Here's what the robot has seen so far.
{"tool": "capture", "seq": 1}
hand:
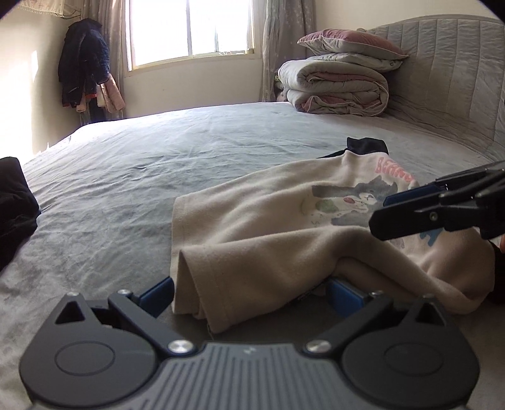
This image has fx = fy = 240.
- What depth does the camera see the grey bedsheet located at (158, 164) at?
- The camera is separated from the grey bedsheet located at (158, 164) by 453 millimetres.
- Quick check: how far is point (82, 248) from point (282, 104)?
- The direct distance between point (82, 248) and point (282, 104) works out to 1389 millimetres.
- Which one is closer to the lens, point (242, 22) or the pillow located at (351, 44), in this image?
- Of point (242, 22) and the pillow located at (351, 44), the camera is closer to the pillow located at (351, 44).
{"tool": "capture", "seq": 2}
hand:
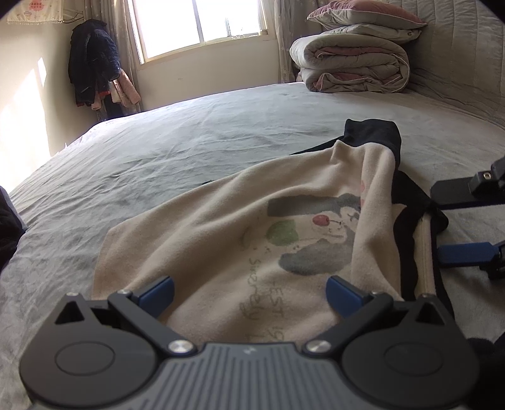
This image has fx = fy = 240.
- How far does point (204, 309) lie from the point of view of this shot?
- The estimated depth of point (204, 309) from the camera is 142 millimetres.
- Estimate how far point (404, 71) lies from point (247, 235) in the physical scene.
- Point (247, 235) and point (404, 71) sit about 1071 millimetres from each other.
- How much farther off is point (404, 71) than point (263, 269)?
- The offset in depth of point (404, 71) relative to point (263, 269) is 528 millimetres.
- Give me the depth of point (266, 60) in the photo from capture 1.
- Point (266, 60) in the photo from capture 1 sits 1956 millimetres from the camera.
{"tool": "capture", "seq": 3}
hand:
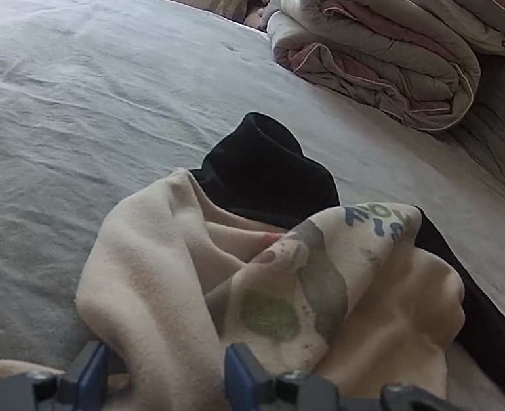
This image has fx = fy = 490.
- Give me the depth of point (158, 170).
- Point (158, 170) has a depth from the camera of 376 millimetres.
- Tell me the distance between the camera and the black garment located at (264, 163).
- In camera coordinates, the black garment located at (264, 163) has a depth of 367 millimetres.
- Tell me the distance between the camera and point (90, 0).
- The depth of point (90, 0) is 906 millimetres.
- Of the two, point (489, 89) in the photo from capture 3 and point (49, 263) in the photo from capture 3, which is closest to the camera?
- The nearer to the camera, of point (489, 89) in the photo from capture 3 and point (49, 263) in the photo from capture 3, is point (49, 263) in the photo from capture 3.
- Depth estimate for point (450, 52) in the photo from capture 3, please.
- Point (450, 52) in the photo from capture 3 appears at a camera distance of 1077 millimetres.
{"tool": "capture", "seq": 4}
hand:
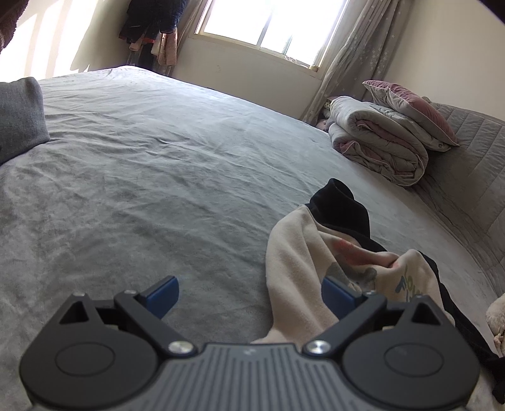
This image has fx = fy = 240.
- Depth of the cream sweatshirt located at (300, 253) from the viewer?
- Relative to the camera, the cream sweatshirt located at (300, 253) sits at a depth of 251 millimetres.
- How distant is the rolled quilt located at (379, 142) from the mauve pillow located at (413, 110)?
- Going straight from the mauve pillow located at (413, 110) to the rolled quilt located at (379, 142) covers 251 millimetres.
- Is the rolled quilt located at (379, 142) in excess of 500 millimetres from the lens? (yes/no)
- yes
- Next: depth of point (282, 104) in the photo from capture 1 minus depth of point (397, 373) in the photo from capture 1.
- Point (282, 104) in the photo from capture 1 is more remote from the camera than point (397, 373) in the photo from capture 1 by 1278 millimetres.
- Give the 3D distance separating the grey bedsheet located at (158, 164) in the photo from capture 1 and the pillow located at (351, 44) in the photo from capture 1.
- The Euclidean distance from the grey bedsheet located at (158, 164) in the photo from capture 1 to the pillow located at (351, 44) in the photo from capture 1 measures 1045 millimetres.
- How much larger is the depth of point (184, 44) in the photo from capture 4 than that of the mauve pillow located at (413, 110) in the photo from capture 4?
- Point (184, 44) in the photo from capture 4 is more remote from the camera than the mauve pillow located at (413, 110) in the photo from capture 4 by 1101 millimetres.
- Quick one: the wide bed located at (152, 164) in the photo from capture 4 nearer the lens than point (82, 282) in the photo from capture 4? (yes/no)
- no
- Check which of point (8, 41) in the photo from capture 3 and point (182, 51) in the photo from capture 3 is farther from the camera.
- Between point (8, 41) in the photo from capture 3 and point (182, 51) in the photo from capture 3, the greater distance from the camera belongs to point (182, 51) in the photo from capture 3.
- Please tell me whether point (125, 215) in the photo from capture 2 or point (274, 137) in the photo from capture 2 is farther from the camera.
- Between point (125, 215) in the photo from capture 2 and point (274, 137) in the photo from capture 2, the greater distance from the camera belongs to point (274, 137) in the photo from capture 2.
